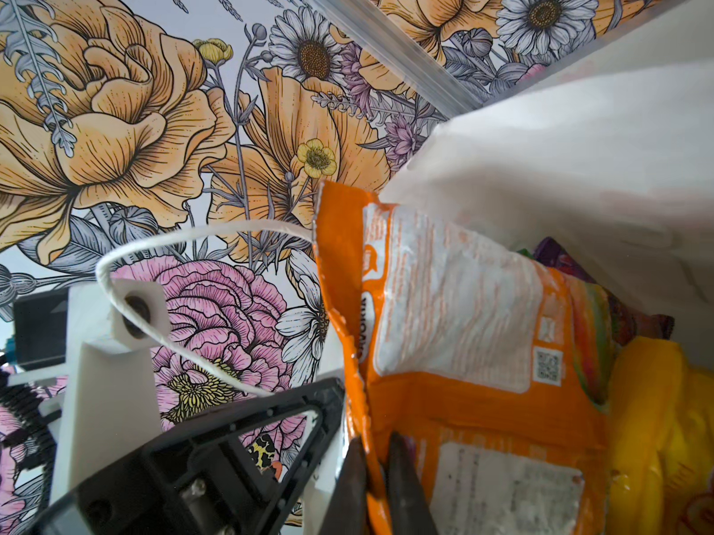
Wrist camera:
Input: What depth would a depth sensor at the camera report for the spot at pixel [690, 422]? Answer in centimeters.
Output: 10.1 cm
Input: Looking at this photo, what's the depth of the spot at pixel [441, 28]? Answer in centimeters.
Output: 49.4 cm
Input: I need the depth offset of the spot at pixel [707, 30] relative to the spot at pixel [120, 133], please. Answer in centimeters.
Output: -12.1 cm
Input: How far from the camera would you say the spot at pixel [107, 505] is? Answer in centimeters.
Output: 10.3 cm
